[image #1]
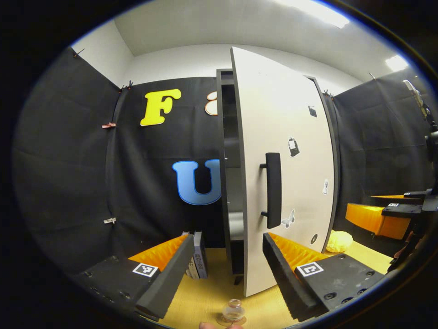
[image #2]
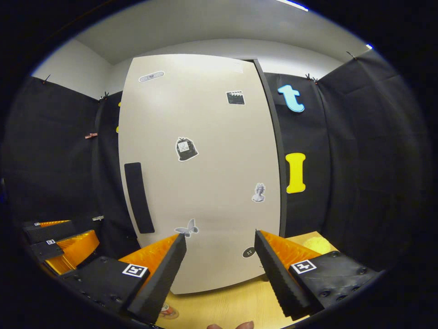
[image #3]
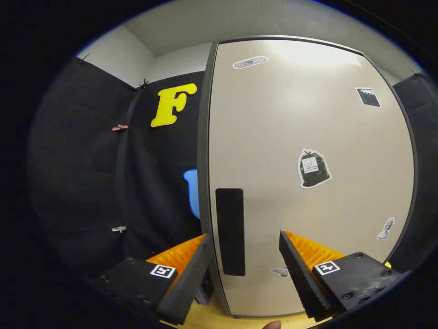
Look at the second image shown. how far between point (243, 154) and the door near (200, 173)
9.8 centimeters.
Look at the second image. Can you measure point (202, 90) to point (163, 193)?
25.8 centimeters.
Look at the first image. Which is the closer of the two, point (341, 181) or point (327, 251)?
Point (327, 251).
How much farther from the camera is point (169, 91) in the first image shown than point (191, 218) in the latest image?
30.4 centimeters.
